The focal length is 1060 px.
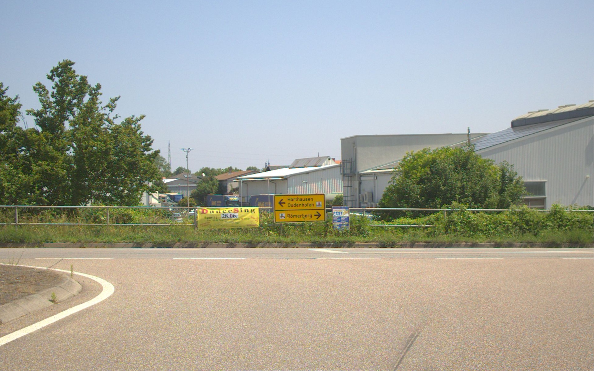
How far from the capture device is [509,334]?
10.4 meters

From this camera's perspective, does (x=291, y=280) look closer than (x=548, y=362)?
No

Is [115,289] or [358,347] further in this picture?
[115,289]

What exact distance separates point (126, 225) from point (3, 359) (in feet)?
94.4

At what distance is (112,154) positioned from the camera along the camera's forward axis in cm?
3794

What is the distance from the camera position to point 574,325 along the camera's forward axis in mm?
11210

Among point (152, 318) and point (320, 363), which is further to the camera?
point (152, 318)

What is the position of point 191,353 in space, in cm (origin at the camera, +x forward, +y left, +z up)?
(929, 91, -150)

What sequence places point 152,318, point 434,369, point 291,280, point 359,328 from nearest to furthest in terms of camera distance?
point 434,369 < point 359,328 < point 152,318 < point 291,280

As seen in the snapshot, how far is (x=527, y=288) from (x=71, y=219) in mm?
24194

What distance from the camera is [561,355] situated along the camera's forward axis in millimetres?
9165

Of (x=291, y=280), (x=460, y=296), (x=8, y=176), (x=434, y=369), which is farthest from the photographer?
(x=8, y=176)

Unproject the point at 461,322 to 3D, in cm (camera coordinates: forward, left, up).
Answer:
(1131, -177, -149)

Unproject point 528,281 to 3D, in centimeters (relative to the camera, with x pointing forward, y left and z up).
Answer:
(1706, -375, -159)

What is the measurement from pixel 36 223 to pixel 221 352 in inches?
1094

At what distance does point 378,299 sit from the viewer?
1376 cm

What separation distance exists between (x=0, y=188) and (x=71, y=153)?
110 inches

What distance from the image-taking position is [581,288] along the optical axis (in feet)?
51.4

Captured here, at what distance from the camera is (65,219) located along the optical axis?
1436 inches

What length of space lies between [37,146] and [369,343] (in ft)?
101

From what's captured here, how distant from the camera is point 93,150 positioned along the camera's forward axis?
37635mm

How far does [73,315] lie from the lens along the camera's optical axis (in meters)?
12.0

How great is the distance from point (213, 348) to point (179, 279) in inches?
301
